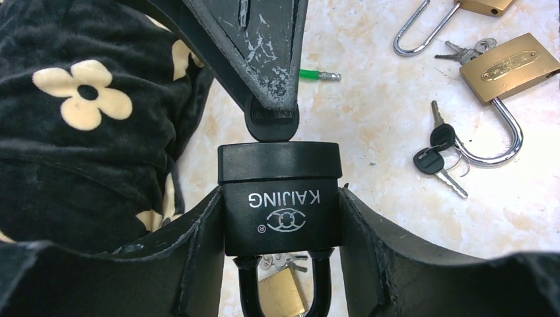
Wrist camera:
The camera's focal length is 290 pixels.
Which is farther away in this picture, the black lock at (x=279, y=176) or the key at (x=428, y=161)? The key.
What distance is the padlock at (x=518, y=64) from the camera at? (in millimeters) Approximately 276 millimeters.
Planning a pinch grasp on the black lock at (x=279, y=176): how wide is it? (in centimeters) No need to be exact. Approximately 5 centimeters.
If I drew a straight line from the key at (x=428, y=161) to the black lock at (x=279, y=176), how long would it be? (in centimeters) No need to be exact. Approximately 23 centimeters.
